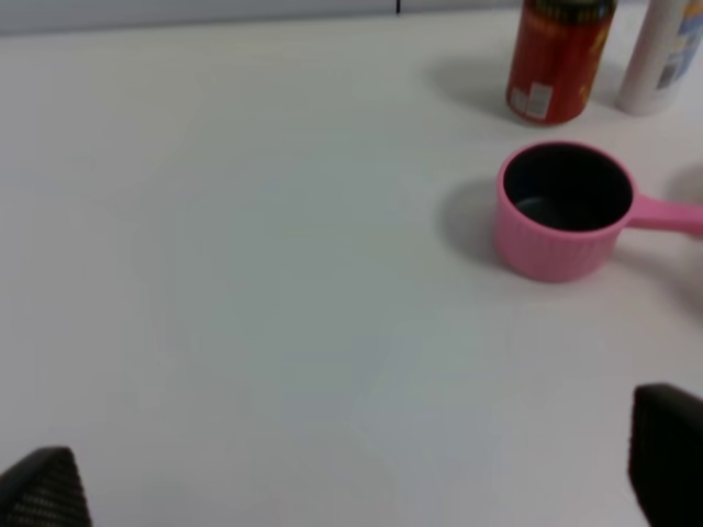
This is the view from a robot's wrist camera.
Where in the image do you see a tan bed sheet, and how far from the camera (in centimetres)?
not found
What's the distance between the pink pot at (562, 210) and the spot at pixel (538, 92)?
approximately 11.5 cm
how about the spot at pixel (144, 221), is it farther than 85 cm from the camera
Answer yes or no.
no
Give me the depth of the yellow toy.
no yellow toy visible
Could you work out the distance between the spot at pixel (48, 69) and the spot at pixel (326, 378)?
approximately 41.5 cm
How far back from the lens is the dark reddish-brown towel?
not in frame
